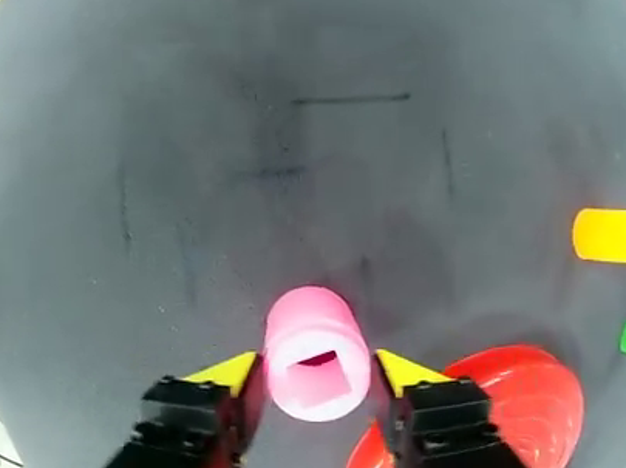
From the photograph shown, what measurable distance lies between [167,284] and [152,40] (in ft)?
0.42

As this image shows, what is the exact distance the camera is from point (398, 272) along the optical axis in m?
0.14

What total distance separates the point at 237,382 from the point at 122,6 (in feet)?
0.67

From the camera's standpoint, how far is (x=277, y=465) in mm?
149

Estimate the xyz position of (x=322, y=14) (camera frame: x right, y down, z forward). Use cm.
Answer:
(0.3, -11.1, 13.8)

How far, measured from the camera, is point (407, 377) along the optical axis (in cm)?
8.7

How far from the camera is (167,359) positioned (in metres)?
0.14

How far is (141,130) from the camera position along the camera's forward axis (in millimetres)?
138

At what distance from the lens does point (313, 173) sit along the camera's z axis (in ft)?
0.47

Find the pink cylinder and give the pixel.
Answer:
(316, 356)

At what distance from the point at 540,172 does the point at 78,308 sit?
26.3cm

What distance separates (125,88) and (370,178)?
13.2cm

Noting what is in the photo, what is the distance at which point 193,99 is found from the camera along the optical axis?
138 millimetres

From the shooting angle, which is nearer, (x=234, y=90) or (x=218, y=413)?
(x=218, y=413)

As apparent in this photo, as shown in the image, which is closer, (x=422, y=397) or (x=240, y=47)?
(x=422, y=397)

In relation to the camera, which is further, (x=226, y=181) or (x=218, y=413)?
(x=226, y=181)

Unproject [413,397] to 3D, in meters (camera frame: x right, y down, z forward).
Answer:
(0.025, 0.042, 0.073)

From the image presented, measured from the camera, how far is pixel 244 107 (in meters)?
0.14
